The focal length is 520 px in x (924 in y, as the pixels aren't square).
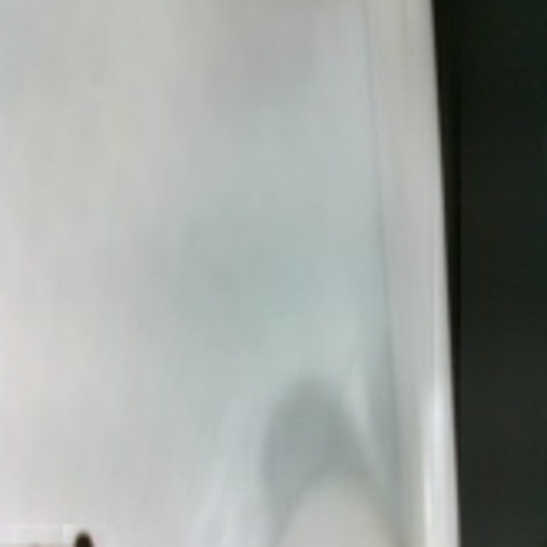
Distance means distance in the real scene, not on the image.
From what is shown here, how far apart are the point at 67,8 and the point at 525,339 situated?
0.518 ft

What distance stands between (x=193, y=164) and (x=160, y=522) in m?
0.06

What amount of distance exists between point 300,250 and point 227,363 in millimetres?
28

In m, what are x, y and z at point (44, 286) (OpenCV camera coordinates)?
(-0.063, 0.002, 0.146)

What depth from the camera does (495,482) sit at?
191 mm

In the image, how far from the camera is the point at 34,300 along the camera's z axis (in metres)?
0.15

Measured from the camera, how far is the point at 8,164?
14.2 centimetres

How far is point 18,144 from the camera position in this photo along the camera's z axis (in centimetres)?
14.1

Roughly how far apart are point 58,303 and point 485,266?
13.7cm

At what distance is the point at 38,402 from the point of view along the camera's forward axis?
5.89 inches

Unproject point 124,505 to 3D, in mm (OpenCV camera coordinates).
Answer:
(-44, 38, 153)

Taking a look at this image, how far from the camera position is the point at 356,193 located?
0.471ft

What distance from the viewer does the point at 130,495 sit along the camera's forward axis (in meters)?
0.15

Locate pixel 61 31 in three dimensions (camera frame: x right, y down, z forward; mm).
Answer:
(-55, -35, 138)

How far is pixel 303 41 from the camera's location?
0.454 feet

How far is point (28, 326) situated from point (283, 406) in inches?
2.85

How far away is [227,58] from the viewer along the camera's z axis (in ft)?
0.45

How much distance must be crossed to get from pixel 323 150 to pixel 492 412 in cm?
9.2
